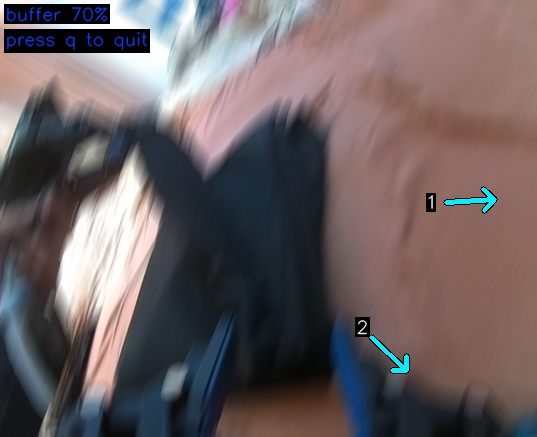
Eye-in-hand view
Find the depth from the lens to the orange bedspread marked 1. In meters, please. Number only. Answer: 0.129
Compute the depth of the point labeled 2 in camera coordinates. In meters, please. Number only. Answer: 0.119
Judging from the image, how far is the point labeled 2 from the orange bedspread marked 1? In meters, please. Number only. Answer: 0.110
